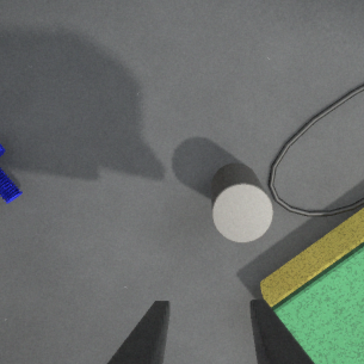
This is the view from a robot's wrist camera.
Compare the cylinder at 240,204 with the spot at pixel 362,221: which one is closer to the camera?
The cylinder at 240,204.

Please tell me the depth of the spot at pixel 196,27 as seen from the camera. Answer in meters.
0.210 meters.

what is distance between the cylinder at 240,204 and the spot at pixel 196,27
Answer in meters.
0.101 meters.

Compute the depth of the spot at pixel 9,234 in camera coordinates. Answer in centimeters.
24.2 centimeters.

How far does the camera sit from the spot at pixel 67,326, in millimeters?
253 millimeters.

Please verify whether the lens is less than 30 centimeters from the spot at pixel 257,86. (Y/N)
Y.

